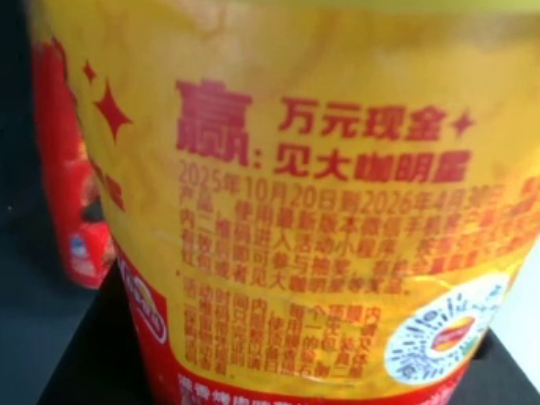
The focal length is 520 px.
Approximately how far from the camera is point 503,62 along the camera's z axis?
1.54 inches

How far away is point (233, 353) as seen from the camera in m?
0.057

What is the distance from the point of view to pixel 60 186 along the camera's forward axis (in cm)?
28.9

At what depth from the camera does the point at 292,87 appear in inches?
1.56

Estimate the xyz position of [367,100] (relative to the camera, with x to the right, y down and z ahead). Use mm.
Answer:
(7, -8, 40)

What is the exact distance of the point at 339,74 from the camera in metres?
0.039

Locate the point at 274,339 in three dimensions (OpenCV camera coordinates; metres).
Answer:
(0.000, 0.015, 0.054)

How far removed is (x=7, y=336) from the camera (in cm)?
33.1

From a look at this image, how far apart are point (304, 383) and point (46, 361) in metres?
0.321

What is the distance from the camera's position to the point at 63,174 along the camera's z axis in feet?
0.931

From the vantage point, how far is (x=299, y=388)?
58 millimetres

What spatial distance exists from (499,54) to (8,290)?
38.8cm

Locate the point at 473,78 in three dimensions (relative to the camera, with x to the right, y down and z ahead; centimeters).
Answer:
(1.5, -0.9, 3.9)

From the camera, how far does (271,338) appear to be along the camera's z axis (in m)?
0.054

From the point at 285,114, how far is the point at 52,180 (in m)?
0.278
